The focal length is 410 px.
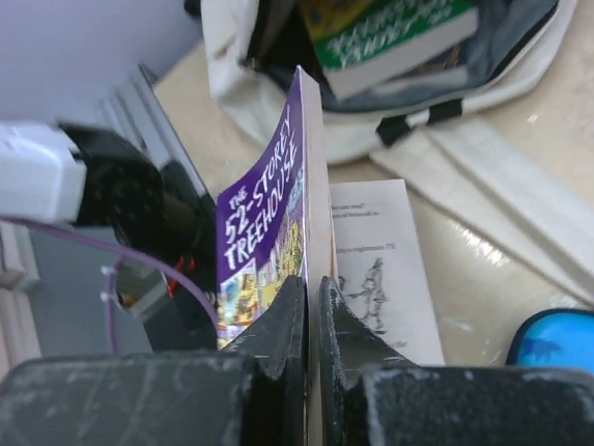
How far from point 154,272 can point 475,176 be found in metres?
0.325

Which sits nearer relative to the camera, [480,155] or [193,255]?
[480,155]

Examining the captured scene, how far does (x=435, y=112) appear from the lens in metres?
0.321

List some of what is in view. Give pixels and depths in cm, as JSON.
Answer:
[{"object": "purple book", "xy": [262, 220], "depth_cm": 22.0}]

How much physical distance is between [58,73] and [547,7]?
56.6 cm

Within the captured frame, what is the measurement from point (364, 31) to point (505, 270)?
0.231 m

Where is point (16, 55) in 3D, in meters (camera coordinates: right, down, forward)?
(-0.344, -0.205, 0.520)

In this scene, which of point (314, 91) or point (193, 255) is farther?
point (193, 255)

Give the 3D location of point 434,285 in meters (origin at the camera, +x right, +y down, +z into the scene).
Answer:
(0.108, 0.049, 0.312)

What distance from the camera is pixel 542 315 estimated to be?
250 millimetres

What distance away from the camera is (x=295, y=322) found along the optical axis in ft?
0.319

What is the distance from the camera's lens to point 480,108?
318 millimetres

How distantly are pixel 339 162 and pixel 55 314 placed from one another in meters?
0.389

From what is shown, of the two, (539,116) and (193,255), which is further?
(193,255)

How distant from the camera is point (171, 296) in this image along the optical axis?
0.414 m

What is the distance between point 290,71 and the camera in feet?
1.141

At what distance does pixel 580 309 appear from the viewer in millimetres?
248

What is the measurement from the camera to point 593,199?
0.282 meters
